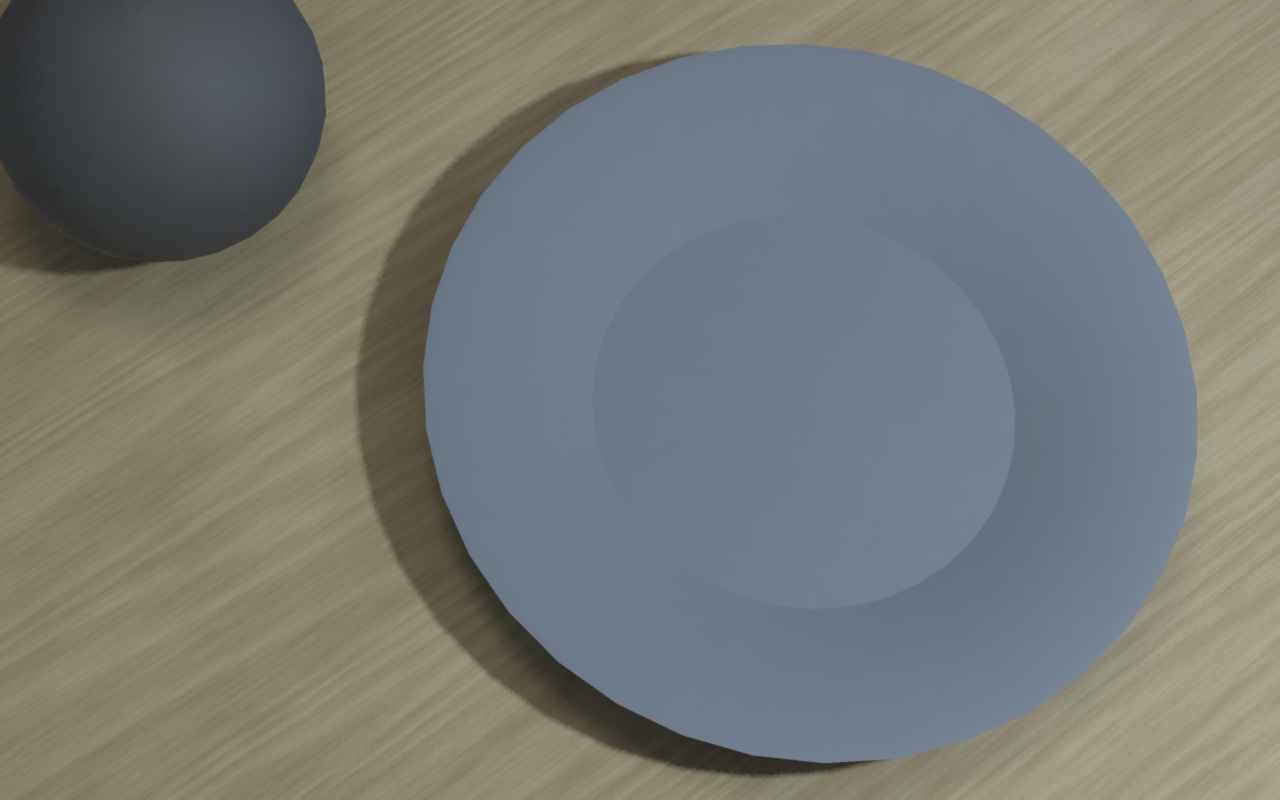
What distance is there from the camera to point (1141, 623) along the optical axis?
17.90 inches

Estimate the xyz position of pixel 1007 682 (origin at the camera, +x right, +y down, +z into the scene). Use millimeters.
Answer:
(71, 54, 431)

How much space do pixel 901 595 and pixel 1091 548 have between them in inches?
1.53

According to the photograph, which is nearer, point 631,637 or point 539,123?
point 631,637

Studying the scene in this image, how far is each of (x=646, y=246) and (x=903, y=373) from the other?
0.060m

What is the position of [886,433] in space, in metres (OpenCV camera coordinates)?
(0.051, 0.007, 0.462)

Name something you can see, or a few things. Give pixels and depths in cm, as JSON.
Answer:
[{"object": "plate", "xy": [810, 403], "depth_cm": 46.4}]

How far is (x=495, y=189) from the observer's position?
18.21 inches

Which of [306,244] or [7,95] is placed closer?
[7,95]

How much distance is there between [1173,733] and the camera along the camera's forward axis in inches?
17.56

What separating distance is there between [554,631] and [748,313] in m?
0.086

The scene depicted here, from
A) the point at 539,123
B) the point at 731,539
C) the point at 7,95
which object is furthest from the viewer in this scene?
the point at 539,123

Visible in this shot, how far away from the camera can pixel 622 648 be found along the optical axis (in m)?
0.429

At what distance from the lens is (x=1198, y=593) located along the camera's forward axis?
45.8 cm

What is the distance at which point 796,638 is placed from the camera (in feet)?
1.443

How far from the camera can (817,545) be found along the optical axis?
452 millimetres

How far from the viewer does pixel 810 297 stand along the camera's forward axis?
473 mm

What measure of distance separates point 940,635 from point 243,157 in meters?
0.164
